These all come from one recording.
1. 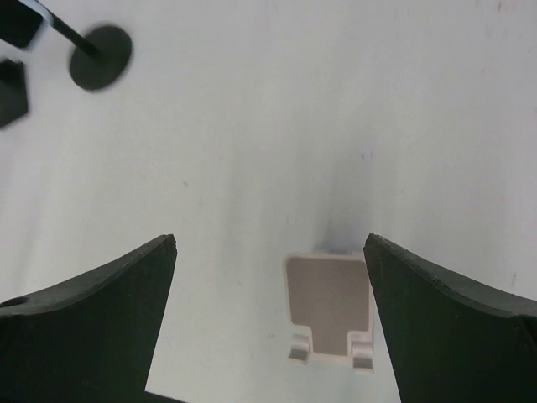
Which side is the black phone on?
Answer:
left
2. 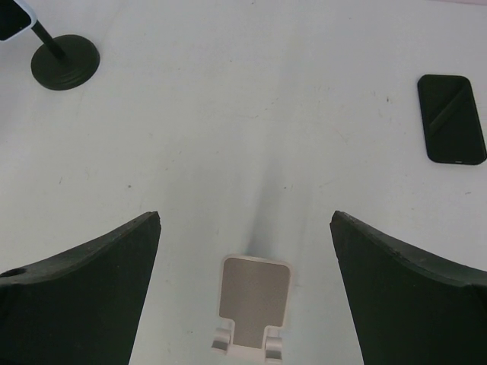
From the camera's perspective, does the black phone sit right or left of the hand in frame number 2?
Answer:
right
